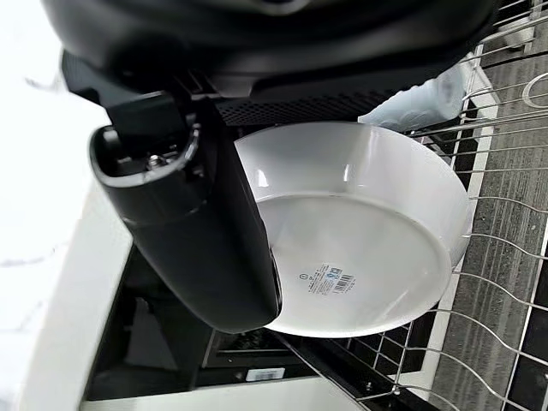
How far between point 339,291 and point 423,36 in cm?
19.1

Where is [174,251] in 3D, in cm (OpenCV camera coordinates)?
(-2.3, 0.9, 6.1)

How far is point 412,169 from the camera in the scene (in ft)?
0.404

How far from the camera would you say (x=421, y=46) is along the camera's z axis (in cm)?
4.4

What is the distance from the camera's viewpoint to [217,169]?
0.188 ft

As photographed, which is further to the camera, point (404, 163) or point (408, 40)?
point (404, 163)

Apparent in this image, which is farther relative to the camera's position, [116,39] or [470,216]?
[470,216]

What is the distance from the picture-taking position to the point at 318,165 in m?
0.124

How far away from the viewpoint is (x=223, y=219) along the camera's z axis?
0.201 ft

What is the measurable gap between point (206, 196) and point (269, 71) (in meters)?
0.028

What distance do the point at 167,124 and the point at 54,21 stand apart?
23 millimetres

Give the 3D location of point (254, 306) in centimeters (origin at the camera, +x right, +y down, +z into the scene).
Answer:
(-0.6, 3.0, 8.3)

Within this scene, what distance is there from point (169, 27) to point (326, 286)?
7.60 inches

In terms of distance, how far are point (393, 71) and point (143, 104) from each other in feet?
0.162

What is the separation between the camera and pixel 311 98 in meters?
0.076

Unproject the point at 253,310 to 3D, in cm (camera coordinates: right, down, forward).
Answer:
(-0.6, 3.1, 8.3)

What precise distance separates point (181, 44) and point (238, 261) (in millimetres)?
49

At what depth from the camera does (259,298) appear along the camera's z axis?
82mm

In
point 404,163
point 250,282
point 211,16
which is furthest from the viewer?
point 404,163

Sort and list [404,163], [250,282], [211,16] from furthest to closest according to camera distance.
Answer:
1. [404,163]
2. [250,282]
3. [211,16]

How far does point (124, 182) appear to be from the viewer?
4.9 cm

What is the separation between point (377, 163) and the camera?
0.121 meters

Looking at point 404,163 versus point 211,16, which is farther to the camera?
point 404,163
